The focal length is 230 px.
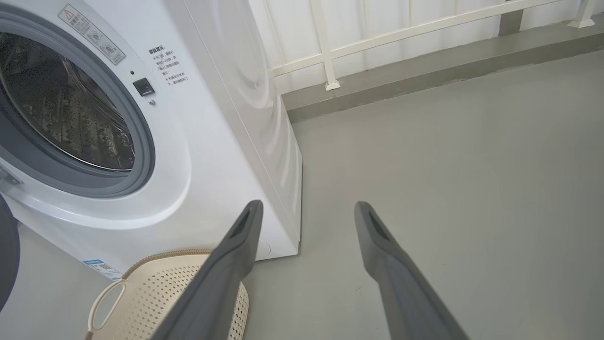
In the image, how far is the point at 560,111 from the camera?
0.660 metres

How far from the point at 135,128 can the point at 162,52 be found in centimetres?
14.4

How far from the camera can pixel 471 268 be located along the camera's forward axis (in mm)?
430

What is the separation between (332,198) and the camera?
2.243 feet

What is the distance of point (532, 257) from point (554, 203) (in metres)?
0.155

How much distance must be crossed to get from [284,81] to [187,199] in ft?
2.910

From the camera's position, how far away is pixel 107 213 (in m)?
0.488

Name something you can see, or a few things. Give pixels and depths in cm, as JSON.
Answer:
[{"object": "low grey step", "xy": [425, 71], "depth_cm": 99.2}]

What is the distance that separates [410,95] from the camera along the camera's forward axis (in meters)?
1.021

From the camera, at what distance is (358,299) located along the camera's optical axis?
0.451 metres

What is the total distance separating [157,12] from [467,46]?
129.8 cm

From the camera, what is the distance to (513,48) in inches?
36.40

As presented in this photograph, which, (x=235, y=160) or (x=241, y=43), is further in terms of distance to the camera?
(x=241, y=43)

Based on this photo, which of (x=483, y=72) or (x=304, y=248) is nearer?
(x=304, y=248)

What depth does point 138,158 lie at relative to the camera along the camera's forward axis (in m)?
0.395

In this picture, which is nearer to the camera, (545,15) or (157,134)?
(157,134)

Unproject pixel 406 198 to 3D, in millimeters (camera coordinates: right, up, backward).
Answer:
(272, -74, -604)

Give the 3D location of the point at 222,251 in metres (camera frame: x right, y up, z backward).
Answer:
(-0.026, -0.027, -0.077)
